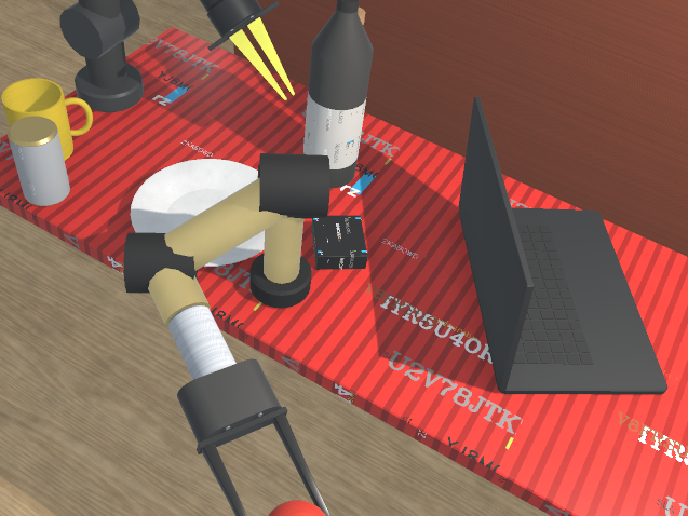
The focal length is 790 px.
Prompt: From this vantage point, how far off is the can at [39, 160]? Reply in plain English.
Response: The depth of the can at [39, 160] is 1104 mm.

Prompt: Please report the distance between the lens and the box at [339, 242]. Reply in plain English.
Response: In this image, the depth of the box at [339, 242] is roughly 1144 mm.

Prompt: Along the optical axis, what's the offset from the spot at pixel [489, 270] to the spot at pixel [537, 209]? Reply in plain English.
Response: The front-to-back separation from the spot at pixel [489, 270] back to the spot at pixel [537, 209] is 214 mm.

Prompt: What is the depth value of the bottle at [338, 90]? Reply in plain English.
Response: Relative to the camera, the bottle at [338, 90] sits at a depth of 1122 mm.

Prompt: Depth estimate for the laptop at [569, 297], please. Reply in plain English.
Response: The laptop at [569, 297] sits 1139 mm from the camera.

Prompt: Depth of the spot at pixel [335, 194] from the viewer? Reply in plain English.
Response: The photo places the spot at pixel [335, 194] at a depth of 1253 mm.

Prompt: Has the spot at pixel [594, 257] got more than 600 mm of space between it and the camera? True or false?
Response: true

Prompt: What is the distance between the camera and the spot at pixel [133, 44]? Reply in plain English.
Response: The spot at pixel [133, 44] appears at a camera distance of 2791 mm.

